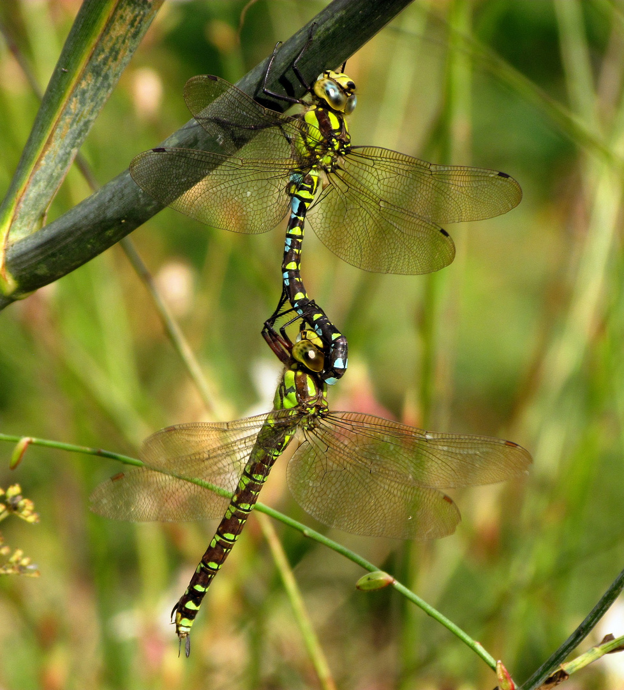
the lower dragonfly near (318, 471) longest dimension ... 3.5 inches
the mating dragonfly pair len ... 5.1 inches
